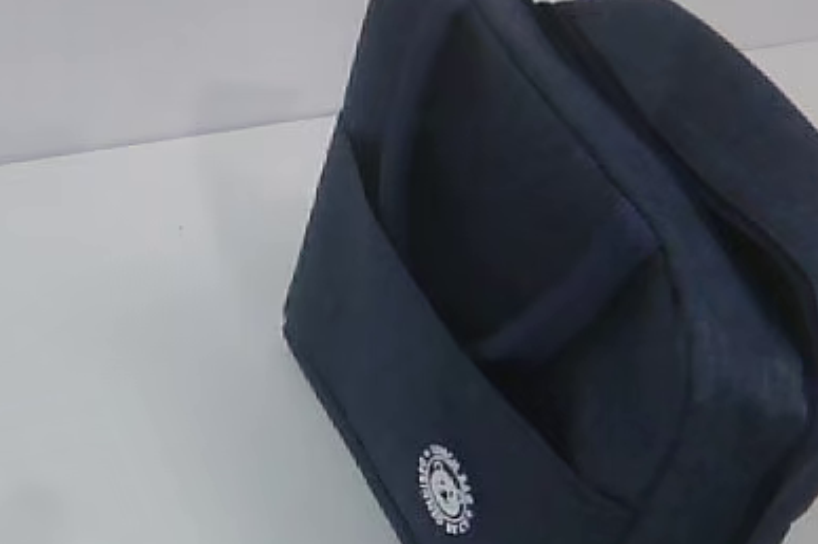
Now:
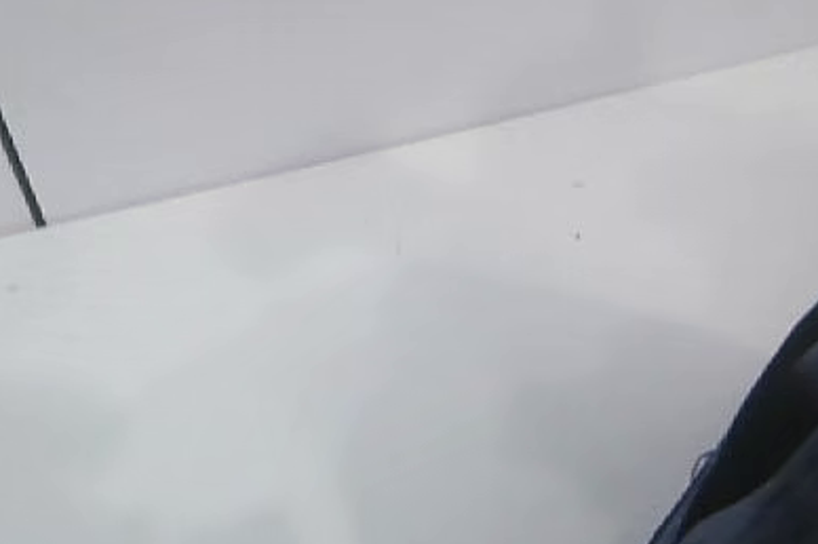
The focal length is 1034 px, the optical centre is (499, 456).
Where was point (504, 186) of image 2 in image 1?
[272, 169]
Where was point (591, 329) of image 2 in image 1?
hidden
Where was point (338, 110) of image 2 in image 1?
[127, 93]
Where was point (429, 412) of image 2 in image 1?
[203, 350]
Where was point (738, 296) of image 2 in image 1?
hidden
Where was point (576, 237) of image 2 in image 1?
hidden
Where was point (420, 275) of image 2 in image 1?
[198, 238]
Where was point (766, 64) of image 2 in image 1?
hidden
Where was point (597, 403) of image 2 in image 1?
hidden
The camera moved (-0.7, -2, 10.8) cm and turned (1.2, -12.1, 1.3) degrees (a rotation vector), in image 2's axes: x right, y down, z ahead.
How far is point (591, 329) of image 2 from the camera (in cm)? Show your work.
Match in image 1: hidden, so can't triangulate
Depth by eye ≈ 39.9 cm
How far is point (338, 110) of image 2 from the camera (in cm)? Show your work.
Match in image 1: (127, 93)
Lens distortion: small
Corrected for the turn = (127, 93) rotated by (-1.2, 12.1, -1.3) degrees = (354, 141)
Shift in y = 141 - 110 = 31 px
Pixels from centre = 141 - 456 = -315 px
Depth = (focal length × move down - pixels from centre × move ahead) / shift = (1034 × (-2) - (-315) × 10.8) / 31 = (-2068 - (-3402)) / 31 = 1334 / 31 = 43.0 cm
